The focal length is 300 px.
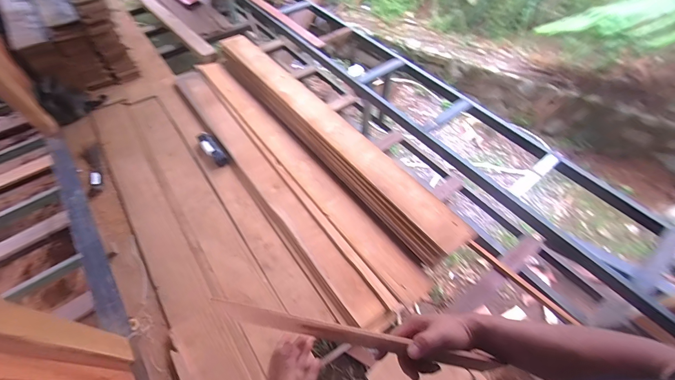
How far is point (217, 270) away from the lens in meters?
1.423

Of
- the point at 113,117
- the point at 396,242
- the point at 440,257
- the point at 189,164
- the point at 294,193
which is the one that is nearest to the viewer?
the point at 440,257

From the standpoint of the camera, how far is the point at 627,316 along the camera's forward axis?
3.880 feet

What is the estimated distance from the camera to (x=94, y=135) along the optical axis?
189.3cm

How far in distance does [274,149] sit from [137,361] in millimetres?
1171

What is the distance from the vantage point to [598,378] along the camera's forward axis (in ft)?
1.182

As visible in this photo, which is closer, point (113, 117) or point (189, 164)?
point (189, 164)

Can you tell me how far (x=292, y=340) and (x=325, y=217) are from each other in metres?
1.049

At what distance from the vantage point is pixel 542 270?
2202mm

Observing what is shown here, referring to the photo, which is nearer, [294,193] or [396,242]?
[396,242]

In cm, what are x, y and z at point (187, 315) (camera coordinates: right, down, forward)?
(-65.0, 54.1, 128.5)

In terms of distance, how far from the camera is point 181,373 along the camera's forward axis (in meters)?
1.161

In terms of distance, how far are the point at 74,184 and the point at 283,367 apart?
180.6 cm

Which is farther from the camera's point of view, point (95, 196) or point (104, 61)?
point (104, 61)

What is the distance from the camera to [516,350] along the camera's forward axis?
0.409m

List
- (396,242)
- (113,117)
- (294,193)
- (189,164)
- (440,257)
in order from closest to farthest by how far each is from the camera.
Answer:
(440,257), (396,242), (294,193), (189,164), (113,117)

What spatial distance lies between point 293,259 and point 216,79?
1.495 m

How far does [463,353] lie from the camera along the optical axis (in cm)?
42.0

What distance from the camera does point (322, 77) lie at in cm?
243.4

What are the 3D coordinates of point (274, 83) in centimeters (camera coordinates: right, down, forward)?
(-41.0, -68.6, 191.8)

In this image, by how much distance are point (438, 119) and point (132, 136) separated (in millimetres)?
1980

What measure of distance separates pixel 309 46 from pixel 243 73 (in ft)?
1.740

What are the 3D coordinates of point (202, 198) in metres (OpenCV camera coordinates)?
(-0.756, 0.047, 1.662)
